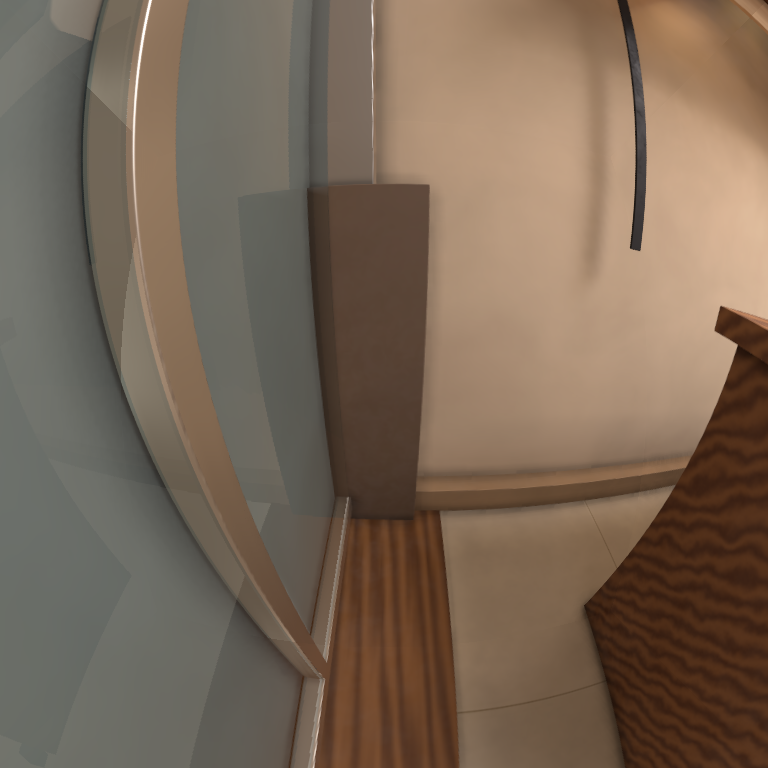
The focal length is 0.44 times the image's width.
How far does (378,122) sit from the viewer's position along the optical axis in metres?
0.54

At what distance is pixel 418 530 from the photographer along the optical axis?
879 mm

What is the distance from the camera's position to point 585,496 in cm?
92.0

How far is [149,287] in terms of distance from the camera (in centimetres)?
12.8

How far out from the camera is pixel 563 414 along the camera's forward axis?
0.84 metres

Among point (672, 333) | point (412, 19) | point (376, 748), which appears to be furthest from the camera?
point (672, 333)

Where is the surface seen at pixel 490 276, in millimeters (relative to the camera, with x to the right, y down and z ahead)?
(233, -236, 684)

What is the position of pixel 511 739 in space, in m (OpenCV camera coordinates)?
(0.250, 0.698, 0.353)

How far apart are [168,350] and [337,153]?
1.775 ft

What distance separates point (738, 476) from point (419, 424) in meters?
0.64

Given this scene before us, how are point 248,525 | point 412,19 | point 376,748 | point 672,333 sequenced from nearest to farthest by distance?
point 248,525, point 376,748, point 412,19, point 672,333

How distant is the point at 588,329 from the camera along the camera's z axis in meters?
0.73

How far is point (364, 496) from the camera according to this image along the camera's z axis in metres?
0.87

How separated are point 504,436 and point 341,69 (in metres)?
0.95

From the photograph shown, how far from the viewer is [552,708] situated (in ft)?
1.30

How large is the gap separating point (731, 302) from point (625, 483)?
2.350 feet

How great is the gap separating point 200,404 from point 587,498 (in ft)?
3.74

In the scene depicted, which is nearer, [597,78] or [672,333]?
[597,78]

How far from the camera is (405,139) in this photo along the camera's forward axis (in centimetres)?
55.4

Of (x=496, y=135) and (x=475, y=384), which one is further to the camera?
(x=475, y=384)

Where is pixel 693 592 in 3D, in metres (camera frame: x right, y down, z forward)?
(0.495, 0.334, 0.295)

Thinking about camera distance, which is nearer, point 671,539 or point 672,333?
point 671,539

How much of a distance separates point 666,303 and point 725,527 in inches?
25.53
